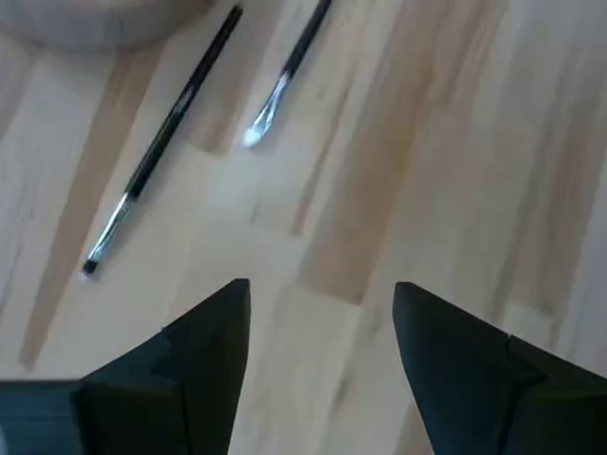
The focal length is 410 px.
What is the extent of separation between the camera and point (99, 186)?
0.17 m

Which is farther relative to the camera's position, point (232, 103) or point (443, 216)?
point (443, 216)

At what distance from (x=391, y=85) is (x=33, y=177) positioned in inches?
6.86

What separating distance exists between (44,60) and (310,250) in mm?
142

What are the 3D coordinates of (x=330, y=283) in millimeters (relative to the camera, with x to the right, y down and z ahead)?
(13, 28, 203)

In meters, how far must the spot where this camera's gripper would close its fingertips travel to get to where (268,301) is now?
0.09

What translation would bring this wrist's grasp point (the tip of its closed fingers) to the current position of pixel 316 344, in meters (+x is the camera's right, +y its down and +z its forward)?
(-0.001, 0.037, 0.090)

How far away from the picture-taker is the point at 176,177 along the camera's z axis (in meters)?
0.18

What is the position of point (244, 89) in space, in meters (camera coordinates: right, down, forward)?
(-0.028, -0.065, 0.193)

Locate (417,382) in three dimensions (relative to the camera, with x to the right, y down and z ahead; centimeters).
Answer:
(2.6, 3.5, 9.2)

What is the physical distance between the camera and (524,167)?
241 mm

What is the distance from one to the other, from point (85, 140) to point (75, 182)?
0.72 inches

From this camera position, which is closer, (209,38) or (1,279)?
(1,279)

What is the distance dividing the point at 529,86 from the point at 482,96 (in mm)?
35

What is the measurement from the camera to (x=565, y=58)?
254mm

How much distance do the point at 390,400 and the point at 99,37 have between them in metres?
0.22

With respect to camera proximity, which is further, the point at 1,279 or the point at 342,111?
the point at 342,111

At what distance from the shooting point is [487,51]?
23.6 cm

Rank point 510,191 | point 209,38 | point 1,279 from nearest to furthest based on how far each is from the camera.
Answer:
point 1,279 → point 209,38 → point 510,191

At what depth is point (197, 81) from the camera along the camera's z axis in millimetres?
185

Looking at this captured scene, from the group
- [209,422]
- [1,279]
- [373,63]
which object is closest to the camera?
[209,422]

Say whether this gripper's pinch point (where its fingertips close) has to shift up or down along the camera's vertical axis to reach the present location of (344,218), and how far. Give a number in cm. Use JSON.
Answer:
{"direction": "up", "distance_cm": 2.5}

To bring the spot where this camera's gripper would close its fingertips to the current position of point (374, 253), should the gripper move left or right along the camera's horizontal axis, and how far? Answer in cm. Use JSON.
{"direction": "right", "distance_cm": 2.9}

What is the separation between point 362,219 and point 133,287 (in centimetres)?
11.3

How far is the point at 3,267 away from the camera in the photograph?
0.526ft

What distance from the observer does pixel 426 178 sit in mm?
221

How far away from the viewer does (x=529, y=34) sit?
0.805 ft
